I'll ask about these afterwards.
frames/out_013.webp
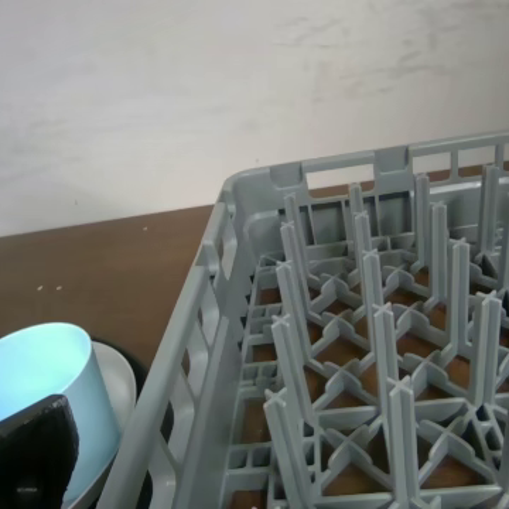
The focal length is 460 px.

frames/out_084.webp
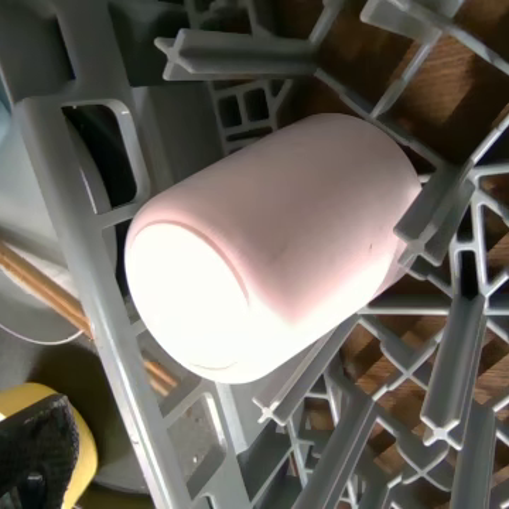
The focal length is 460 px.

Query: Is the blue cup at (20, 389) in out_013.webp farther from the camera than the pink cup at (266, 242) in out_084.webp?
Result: Yes.
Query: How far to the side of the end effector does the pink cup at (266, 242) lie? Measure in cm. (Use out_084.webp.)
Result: left 0.6
